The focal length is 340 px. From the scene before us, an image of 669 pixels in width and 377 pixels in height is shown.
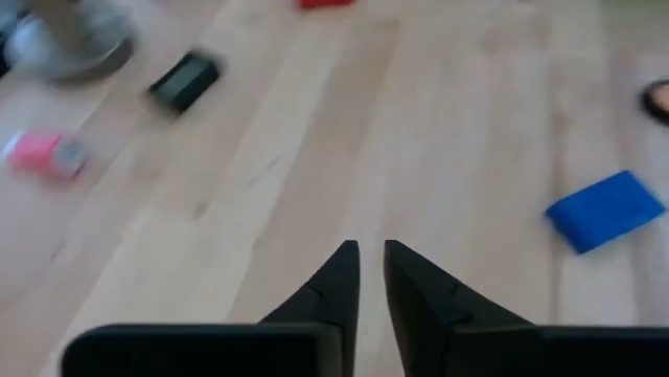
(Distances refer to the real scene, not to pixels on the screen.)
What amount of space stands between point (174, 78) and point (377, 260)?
8.99 inches

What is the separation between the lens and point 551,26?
32.2cm

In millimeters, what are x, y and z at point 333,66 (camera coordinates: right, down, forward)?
(-3, -113, 306)

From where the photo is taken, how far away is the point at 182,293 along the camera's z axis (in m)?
0.212

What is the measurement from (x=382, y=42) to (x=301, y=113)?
0.367ft

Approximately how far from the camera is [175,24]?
1.125 ft

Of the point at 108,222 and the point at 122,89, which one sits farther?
the point at 122,89

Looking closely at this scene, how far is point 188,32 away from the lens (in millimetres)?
336

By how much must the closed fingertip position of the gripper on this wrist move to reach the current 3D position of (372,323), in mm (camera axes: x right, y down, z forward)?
(11, 59, 91)

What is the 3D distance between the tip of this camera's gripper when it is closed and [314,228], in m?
0.124

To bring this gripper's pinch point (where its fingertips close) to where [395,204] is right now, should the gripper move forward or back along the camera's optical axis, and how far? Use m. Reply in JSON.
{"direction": "forward", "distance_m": 0.128}

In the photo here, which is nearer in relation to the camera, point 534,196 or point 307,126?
point 534,196

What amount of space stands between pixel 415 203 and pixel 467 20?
0.212 m

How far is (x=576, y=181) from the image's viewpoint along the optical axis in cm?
24.1

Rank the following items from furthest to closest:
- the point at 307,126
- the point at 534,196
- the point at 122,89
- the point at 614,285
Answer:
1. the point at 122,89
2. the point at 307,126
3. the point at 534,196
4. the point at 614,285

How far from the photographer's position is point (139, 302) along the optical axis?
0.690 ft

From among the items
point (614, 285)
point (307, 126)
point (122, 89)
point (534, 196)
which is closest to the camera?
point (614, 285)

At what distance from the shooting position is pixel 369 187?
245mm

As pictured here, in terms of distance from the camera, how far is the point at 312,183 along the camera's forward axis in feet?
0.813

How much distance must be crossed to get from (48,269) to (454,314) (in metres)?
0.269

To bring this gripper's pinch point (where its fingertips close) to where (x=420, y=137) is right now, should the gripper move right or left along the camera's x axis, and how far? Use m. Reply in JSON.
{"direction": "right", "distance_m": 0.055}

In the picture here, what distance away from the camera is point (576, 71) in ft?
0.961

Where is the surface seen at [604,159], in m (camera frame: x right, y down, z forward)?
(0.199, -0.024, 0.249)

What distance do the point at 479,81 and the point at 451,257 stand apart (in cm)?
16.4

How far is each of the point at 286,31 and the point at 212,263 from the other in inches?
9.18

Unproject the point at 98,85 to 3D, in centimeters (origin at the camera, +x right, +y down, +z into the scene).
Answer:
(-21.7, -9.7, 30.5)

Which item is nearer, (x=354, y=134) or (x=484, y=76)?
(x=354, y=134)
